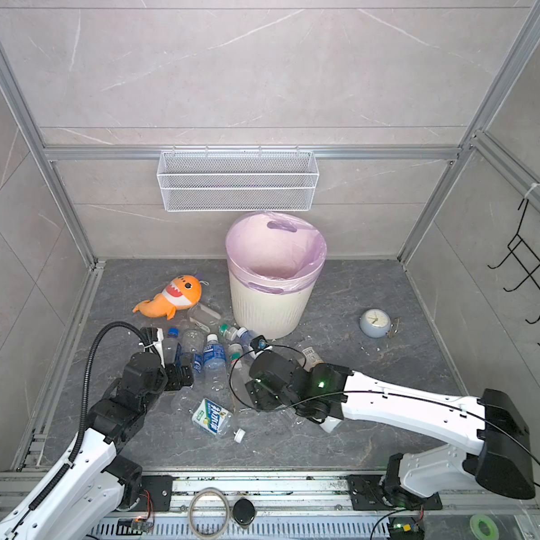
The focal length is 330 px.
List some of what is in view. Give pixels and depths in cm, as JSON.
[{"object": "black round device", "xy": [244, 510], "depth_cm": 64.6}, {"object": "orange shark plush toy", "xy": [182, 291], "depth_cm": 102.1}, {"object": "pink plastic bin liner", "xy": [273, 252], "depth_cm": 101.4}, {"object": "green tape roll", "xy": [475, 519], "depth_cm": 71.5}, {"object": "cream ribbed trash bin", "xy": [271, 314], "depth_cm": 88.8}]
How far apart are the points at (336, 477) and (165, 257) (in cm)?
89.2
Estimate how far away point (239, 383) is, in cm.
89.1
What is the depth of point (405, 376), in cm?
93.8
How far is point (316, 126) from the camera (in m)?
0.888
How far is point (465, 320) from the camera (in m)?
0.978
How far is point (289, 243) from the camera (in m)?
0.986
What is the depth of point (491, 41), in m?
0.752
